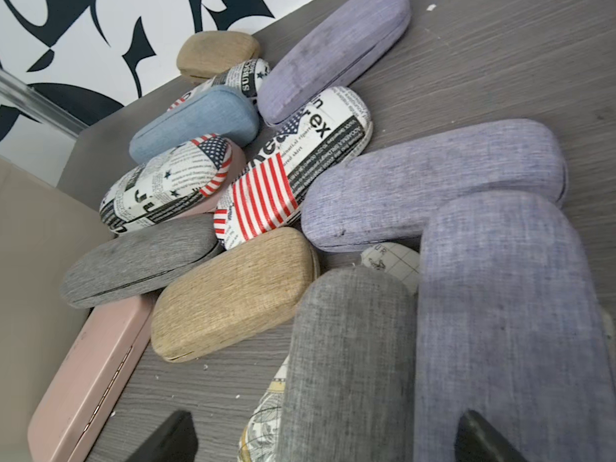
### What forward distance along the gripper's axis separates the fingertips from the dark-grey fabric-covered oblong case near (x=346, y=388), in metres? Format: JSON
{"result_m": 0.035}

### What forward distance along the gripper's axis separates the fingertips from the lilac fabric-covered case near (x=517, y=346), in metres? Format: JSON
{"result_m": 0.025}

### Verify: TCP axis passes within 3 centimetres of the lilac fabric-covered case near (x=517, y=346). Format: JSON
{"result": false}

